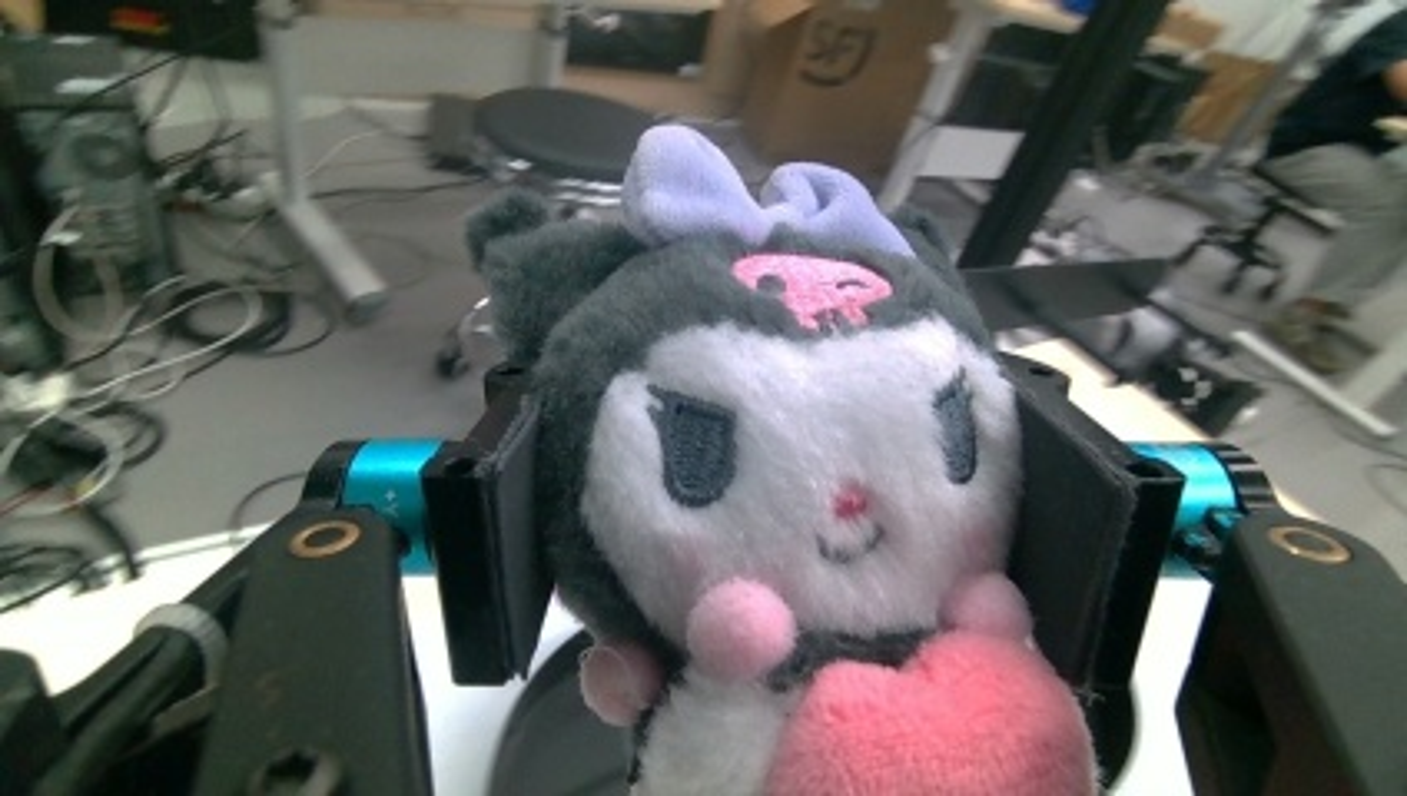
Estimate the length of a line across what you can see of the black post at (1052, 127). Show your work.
Actual span ≈ 9.2 cm
Opposite edges: (1035, 117), (1081, 144)
Span in the image = √((1081 − 1035)² + (144 − 117)²) = 53 px
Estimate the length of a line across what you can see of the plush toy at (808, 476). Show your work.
Actual span ≈ 5.8 cm
Opposite edges: (545, 543), (1018, 423)
Span in the image = √((1018 − 545)² + (543 − 423)²) = 488 px
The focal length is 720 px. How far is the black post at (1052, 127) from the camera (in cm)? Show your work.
Distance = focal length × actual span / span in the image = 720 × 9.2 / 53 = 125.0 cm
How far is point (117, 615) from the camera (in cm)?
27.8
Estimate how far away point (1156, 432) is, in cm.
56.6
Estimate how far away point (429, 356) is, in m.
1.345
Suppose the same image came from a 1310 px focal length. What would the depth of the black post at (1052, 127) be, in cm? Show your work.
Distance = focal length × actual span / span in the image = 1310 × 9.2 / 53 = 227.4 cm
